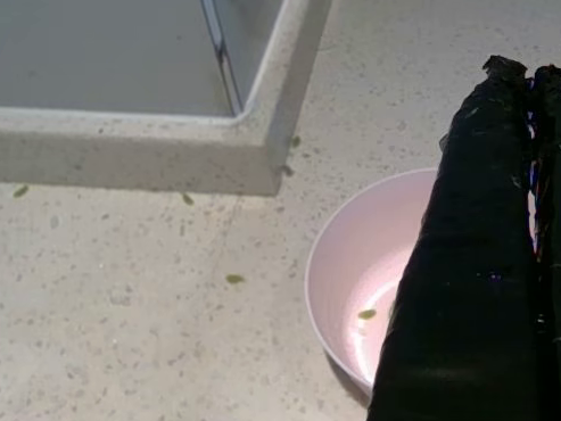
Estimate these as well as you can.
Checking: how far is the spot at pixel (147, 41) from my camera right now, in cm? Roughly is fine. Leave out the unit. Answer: 37
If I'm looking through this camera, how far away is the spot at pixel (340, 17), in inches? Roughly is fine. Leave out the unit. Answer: 20
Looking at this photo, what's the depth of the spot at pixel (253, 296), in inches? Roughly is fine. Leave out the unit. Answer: 15
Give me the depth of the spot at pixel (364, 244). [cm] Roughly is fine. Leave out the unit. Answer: 35
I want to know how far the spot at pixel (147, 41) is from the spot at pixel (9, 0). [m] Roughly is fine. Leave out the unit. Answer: 0.06
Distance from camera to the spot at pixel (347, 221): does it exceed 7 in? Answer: Yep.
